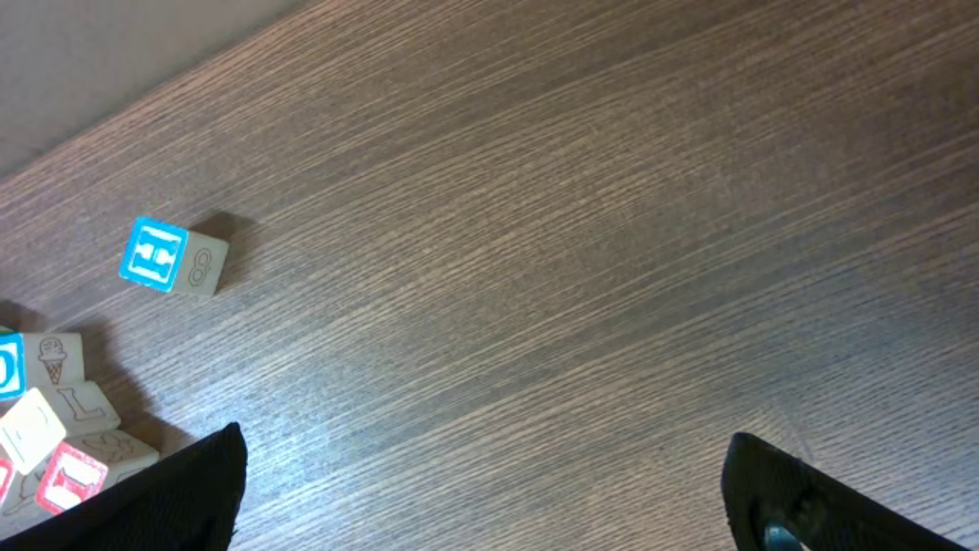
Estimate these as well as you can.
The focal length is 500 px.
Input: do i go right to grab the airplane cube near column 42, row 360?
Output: no
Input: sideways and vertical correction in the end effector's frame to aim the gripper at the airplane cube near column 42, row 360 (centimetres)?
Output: left 22.0 / down 6.9
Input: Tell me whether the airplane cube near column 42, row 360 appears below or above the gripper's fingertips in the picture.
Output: above
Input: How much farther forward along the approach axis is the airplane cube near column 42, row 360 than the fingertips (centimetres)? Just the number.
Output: 13.0
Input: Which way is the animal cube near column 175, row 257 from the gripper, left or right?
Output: left
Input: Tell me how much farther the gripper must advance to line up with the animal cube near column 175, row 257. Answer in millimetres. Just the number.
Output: 139
